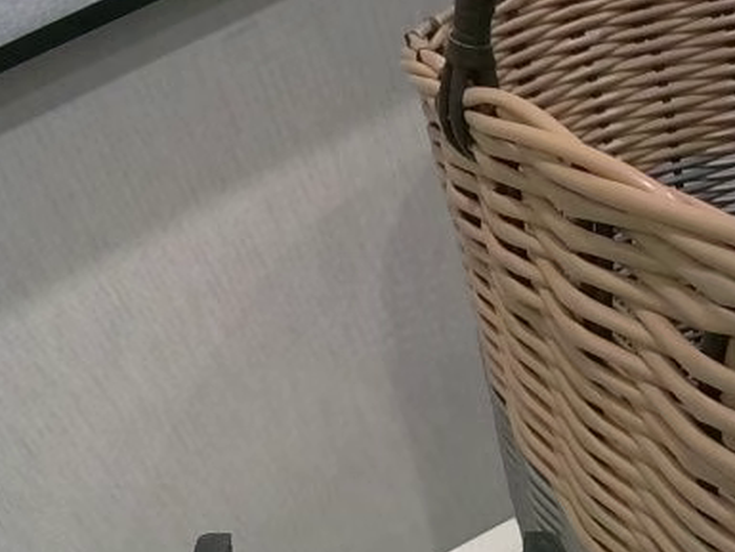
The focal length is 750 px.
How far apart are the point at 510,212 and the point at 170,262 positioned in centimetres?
31.4

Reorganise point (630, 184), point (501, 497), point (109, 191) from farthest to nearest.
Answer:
point (501, 497)
point (109, 191)
point (630, 184)

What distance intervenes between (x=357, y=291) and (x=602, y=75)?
0.707 ft

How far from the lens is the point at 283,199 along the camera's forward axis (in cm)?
50.4

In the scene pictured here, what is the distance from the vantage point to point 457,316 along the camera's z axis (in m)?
0.59

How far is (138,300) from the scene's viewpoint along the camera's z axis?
0.48 metres

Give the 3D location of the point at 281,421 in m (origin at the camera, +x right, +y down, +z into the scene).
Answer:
(-0.064, 0.108, 0.550)

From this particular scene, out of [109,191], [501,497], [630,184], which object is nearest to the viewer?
[630,184]

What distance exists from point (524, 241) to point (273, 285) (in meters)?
0.32

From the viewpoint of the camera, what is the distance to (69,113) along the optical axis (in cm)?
43.2

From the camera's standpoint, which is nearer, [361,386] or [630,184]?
[630,184]

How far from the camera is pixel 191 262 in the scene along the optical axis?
488mm

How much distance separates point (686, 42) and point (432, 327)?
260 millimetres

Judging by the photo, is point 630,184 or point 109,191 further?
point 109,191

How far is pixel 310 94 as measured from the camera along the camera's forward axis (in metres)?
0.49

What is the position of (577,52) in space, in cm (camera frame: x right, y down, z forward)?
(11.8, -12.5, 43.9)

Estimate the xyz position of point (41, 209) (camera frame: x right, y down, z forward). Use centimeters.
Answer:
(-19.4, -4.0, 43.9)

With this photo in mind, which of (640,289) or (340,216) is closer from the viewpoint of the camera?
(640,289)

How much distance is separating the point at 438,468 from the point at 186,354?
0.811ft

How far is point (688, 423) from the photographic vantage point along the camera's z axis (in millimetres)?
169

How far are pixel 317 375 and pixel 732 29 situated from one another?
33.7 cm

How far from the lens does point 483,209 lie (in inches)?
9.45

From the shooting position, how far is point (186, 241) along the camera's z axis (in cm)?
48.3
